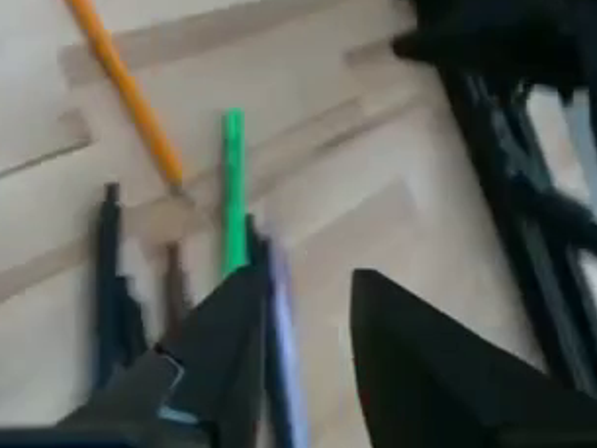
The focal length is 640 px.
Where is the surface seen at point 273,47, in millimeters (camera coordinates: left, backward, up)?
(13, -316, 89)

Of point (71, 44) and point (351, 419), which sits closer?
point (71, 44)

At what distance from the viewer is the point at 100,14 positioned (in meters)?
0.252

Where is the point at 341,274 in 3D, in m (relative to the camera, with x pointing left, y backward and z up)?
(-0.021, -0.331, -0.026)

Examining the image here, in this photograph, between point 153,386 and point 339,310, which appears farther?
point 339,310

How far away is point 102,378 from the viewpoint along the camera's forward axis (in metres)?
0.236

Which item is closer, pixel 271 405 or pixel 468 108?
pixel 271 405

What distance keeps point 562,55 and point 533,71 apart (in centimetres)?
1.4

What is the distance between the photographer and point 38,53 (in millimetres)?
233

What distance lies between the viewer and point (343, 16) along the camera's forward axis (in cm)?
35.5

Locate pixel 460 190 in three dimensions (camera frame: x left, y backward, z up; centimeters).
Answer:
(-10.3, -41.4, 2.2)

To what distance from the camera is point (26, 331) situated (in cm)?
21.9

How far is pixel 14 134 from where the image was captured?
22.4 cm

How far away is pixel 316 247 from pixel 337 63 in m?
0.105

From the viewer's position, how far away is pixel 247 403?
0.071m

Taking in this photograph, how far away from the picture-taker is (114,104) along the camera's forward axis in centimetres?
25.3

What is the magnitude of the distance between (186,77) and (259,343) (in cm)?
21.5

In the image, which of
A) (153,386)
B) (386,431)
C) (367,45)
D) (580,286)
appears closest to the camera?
(153,386)

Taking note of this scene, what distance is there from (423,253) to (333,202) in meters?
0.079

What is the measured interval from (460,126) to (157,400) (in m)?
0.386

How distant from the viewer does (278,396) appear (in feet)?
0.959

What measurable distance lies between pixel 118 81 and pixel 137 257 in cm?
7.3

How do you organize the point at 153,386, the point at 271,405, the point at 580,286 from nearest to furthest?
the point at 153,386 < the point at 271,405 < the point at 580,286
